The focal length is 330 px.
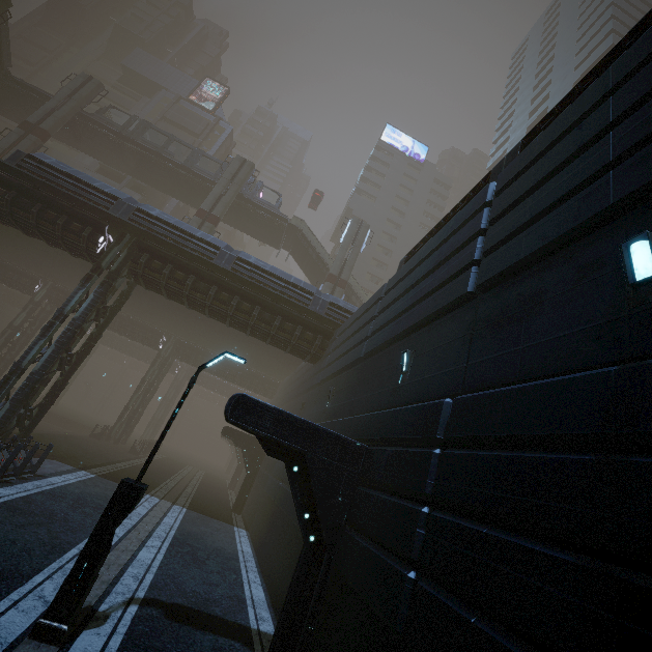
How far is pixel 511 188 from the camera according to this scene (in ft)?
24.2

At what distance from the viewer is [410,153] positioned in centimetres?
6508

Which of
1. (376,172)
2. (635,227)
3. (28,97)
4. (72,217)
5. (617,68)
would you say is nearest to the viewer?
(635,227)

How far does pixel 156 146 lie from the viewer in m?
35.0

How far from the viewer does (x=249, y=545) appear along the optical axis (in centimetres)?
1601

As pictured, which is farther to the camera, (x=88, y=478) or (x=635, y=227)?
(x=88, y=478)

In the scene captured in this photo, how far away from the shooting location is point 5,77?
32557 mm

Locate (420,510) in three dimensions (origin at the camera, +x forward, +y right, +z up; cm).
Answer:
(540, 154, -301)

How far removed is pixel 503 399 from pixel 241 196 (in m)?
36.3

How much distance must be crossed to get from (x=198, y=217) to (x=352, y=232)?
51.8 feet

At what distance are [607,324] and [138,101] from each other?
7177cm

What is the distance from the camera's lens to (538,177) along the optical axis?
6543mm

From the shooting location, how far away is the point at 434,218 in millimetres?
62223

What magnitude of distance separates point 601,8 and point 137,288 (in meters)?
57.3

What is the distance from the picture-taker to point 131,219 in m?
18.3

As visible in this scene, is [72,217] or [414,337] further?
[72,217]

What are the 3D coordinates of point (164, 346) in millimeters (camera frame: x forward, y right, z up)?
(36250, -17686, -2275)

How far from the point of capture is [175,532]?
1361 centimetres

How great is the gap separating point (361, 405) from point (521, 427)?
677 centimetres

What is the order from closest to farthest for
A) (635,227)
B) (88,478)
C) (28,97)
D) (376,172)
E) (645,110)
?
(635,227)
(645,110)
(88,478)
(28,97)
(376,172)

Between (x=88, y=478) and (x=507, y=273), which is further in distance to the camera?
(x=88, y=478)

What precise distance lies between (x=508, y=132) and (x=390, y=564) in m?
56.7

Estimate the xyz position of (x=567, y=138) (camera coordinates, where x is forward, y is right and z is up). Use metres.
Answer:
(6.21, 4.51, 3.51)
